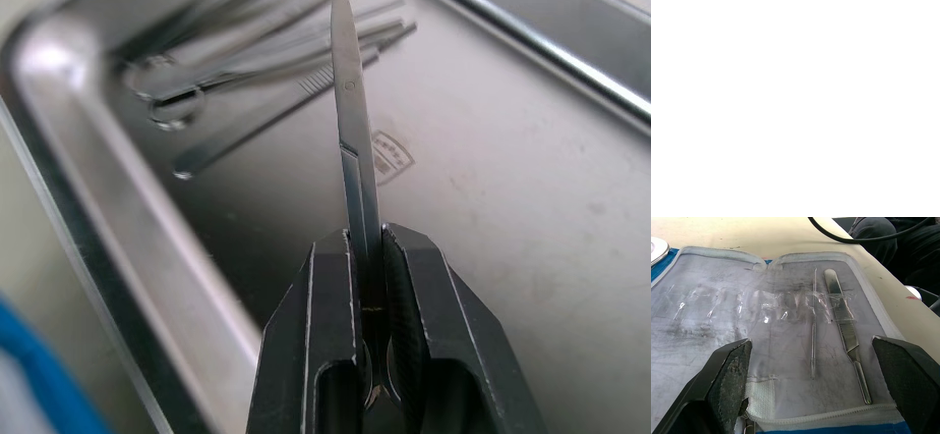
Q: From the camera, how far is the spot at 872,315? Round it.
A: 12 cm
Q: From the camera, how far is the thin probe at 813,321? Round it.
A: 11 cm
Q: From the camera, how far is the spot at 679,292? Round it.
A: 13 cm
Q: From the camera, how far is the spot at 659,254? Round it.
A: 19 cm
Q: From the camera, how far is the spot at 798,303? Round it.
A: 13 cm
